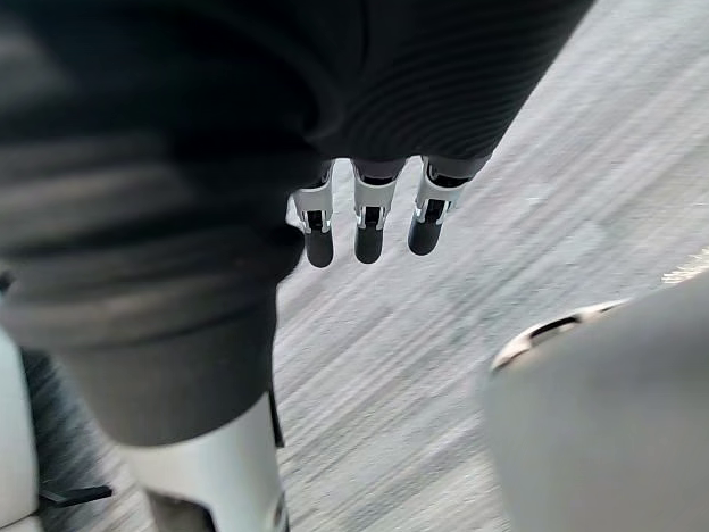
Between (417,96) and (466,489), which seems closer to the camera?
(417,96)

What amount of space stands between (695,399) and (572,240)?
0.35 metres

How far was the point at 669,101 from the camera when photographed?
0.49 metres

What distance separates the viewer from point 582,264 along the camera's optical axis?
0.49 metres

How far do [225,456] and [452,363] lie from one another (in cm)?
51.9

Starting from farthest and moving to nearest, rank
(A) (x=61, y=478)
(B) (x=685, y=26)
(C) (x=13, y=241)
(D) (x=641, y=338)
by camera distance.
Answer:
(A) (x=61, y=478)
(B) (x=685, y=26)
(D) (x=641, y=338)
(C) (x=13, y=241)

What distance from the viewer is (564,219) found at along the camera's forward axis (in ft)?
1.67

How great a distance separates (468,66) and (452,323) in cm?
52.3

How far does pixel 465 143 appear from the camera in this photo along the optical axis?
77 mm

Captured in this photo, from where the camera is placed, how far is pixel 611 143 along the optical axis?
19.85 inches

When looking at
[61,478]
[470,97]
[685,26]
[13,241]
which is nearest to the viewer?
[13,241]

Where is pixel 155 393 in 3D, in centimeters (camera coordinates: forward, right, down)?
(5.5, -3.2, 2.1)

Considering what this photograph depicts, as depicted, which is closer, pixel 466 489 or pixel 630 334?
pixel 630 334

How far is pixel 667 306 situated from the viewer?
0.530ft

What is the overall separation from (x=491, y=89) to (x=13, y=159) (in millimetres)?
69

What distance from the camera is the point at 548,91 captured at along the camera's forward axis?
548 mm

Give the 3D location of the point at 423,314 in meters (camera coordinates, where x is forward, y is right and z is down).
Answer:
(0.564, 0.114, 0.080)

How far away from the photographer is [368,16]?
1.80 inches

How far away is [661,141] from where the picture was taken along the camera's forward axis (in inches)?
19.03

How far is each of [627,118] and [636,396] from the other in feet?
1.53

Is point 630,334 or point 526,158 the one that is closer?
point 630,334

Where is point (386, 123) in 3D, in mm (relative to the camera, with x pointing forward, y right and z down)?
(66, 6, -27)

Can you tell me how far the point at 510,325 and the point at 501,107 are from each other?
1.651 ft
